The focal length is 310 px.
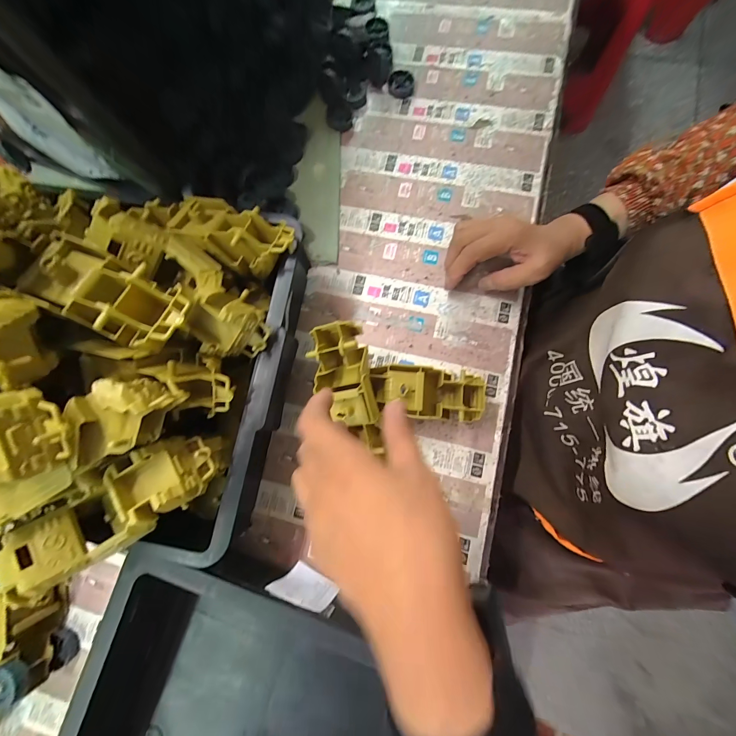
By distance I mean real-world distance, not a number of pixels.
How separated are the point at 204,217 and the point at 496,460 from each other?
40.7cm

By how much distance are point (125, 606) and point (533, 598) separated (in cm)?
49.6

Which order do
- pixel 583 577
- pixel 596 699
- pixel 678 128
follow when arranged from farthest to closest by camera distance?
pixel 678 128 → pixel 596 699 → pixel 583 577

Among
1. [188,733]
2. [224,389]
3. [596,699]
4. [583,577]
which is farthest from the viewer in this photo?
[596,699]

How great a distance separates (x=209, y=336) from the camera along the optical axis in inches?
10.78

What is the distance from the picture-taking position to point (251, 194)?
408mm

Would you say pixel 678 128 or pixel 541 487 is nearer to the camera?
pixel 541 487

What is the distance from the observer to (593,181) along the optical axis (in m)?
1.124

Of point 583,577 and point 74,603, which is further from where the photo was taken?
point 583,577

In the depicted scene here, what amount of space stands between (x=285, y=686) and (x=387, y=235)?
0.544 meters

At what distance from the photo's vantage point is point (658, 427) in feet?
0.733

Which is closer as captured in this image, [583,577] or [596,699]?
[583,577]

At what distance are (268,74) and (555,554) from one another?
2.488 feet

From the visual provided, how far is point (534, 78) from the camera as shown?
1.420 feet

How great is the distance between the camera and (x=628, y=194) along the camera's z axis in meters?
0.336

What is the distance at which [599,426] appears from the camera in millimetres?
300

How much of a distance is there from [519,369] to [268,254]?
32.0 centimetres

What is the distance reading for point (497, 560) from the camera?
1.471ft

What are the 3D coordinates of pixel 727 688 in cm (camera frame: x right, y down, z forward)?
(107.9, 96.4, 93.7)

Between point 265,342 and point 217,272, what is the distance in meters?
0.076

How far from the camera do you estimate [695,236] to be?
0.225 meters

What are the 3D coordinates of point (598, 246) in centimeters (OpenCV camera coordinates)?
(27.3, -14.4, 36.9)

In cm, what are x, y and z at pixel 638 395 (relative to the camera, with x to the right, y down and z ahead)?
(21.1, 2.2, 24.3)
